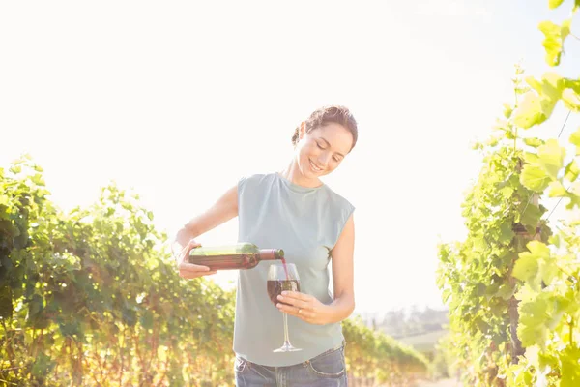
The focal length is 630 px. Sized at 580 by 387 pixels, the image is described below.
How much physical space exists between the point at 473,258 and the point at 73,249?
2.40 metres

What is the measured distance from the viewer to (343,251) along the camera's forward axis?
2.28m

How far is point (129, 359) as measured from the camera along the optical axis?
4.10 m

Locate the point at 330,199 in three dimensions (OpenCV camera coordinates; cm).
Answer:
(15, 2, 238)

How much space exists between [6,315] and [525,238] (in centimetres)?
279

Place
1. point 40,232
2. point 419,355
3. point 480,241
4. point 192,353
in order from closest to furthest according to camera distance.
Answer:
1. point 40,232
2. point 480,241
3. point 192,353
4. point 419,355

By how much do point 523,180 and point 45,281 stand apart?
8.97ft

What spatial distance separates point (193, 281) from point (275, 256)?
9.76ft

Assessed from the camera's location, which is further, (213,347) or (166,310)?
(213,347)

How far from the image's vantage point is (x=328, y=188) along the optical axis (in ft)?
7.94

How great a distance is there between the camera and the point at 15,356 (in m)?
3.01

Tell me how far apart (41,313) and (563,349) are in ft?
8.57

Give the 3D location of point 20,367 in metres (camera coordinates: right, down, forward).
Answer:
(-1.25, 0.81, 2.95)

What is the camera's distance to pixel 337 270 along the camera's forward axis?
226 cm

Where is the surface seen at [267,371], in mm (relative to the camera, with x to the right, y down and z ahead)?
(-76, 592, 2115)

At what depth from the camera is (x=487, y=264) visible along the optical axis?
153 inches

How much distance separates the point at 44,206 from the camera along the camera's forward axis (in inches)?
125

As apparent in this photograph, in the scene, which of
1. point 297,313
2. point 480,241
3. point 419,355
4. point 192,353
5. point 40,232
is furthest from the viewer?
point 419,355

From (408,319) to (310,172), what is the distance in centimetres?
2395

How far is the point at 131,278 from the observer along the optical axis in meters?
3.88

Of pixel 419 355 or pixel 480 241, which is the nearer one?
pixel 480 241

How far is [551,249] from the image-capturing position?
36.2 inches

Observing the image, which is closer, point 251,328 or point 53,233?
point 251,328
